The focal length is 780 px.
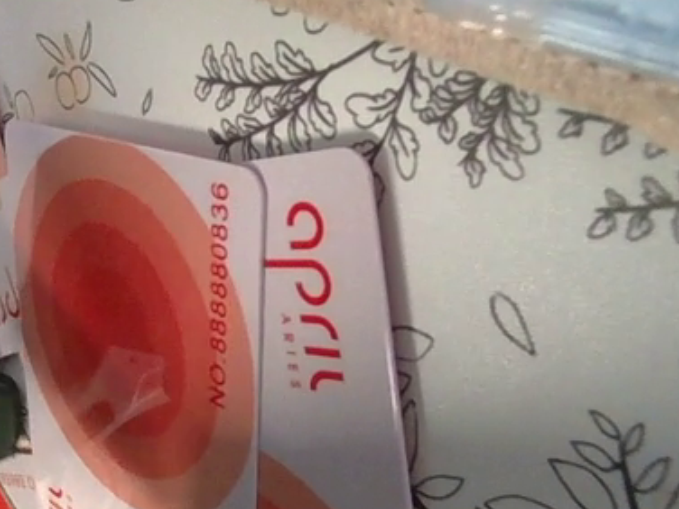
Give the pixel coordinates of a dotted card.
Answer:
(136, 327)

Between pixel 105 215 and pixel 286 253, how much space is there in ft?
0.106

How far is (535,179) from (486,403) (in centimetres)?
2.0

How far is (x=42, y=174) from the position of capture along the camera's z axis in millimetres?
110

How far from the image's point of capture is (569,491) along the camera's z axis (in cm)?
6.8

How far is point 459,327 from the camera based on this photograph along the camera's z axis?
71mm

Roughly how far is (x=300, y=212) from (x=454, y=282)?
1.7 centimetres

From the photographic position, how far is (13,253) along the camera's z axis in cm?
12.0

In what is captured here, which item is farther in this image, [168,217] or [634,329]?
[168,217]

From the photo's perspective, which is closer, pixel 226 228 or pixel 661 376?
pixel 661 376

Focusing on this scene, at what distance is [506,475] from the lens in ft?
0.234

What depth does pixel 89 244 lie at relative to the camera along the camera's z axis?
105 millimetres

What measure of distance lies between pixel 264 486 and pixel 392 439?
21 millimetres

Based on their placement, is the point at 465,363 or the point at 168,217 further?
the point at 168,217

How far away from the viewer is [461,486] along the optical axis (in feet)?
0.244

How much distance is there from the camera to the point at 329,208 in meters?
0.077

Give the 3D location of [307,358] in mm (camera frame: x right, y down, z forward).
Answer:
(-4, 11, 82)

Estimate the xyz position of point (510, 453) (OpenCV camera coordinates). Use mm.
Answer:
(14, 17, 71)
